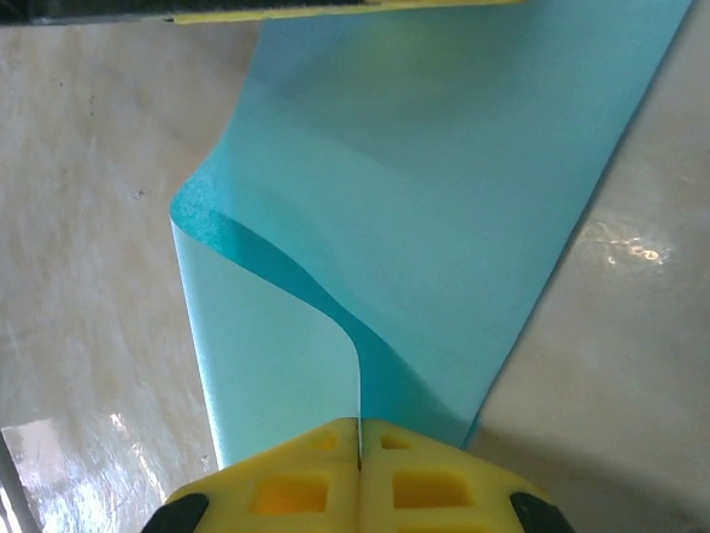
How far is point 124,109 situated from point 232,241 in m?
0.084

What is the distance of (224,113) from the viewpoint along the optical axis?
0.139 m

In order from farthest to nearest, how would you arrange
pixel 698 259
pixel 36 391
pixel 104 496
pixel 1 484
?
pixel 1 484, pixel 36 391, pixel 104 496, pixel 698 259

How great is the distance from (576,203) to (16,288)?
0.277 meters

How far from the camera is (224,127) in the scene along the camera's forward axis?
13.9cm

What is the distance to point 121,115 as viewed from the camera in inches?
7.03

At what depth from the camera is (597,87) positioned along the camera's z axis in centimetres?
7.7

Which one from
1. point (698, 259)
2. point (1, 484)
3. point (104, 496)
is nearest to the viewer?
point (698, 259)

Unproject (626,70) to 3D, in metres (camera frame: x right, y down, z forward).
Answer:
(0.043, -0.031, 0.075)

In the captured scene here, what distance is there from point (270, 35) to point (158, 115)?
0.058m

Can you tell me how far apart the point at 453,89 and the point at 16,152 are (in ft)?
0.849

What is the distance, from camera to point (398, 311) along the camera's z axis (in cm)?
10.0

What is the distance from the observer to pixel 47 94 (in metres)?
0.225

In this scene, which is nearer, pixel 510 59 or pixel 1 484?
pixel 510 59

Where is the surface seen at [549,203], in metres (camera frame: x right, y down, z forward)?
(0.034, -0.011, 0.082)

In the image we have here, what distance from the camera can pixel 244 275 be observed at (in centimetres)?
13.2

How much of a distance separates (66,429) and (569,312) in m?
0.218

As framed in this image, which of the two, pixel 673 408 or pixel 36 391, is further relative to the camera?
pixel 36 391

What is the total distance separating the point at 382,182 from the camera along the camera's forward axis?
104 millimetres

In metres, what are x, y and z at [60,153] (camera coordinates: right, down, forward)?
(-0.135, -0.052, 0.214)

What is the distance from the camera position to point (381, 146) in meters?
0.104
